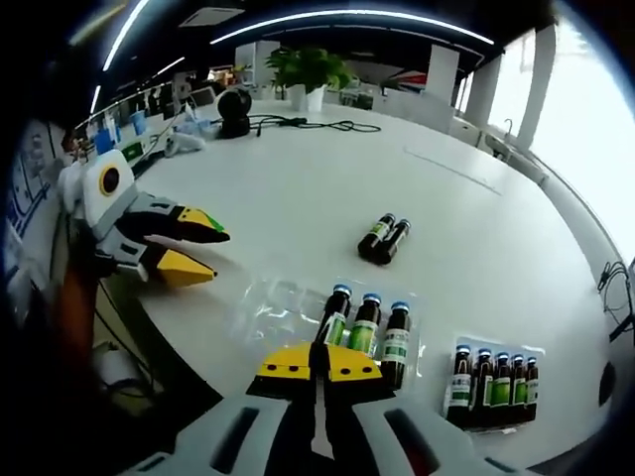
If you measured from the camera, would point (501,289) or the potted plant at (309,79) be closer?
point (501,289)

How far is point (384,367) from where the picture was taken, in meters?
roughly 0.117m

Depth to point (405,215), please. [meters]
roughly 0.269m

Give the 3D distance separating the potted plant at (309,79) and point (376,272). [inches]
roughly 31.6in

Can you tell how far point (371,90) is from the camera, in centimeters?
roughly 310.2cm

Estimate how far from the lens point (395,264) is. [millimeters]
roughly 206mm

